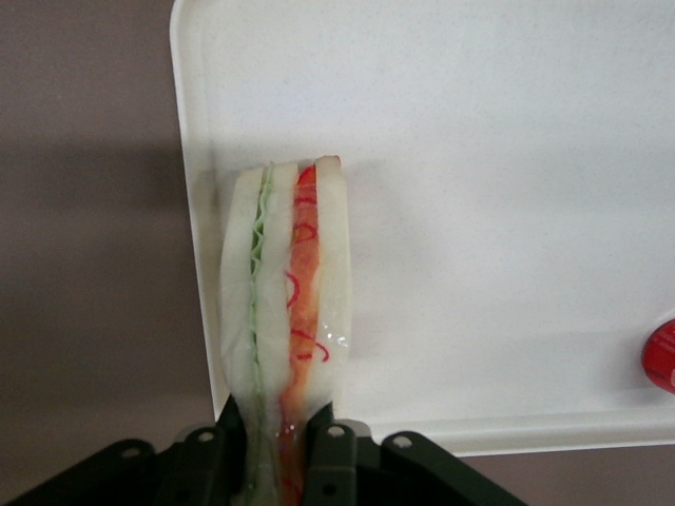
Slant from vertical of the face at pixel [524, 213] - 90 deg
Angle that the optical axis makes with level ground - 72 deg
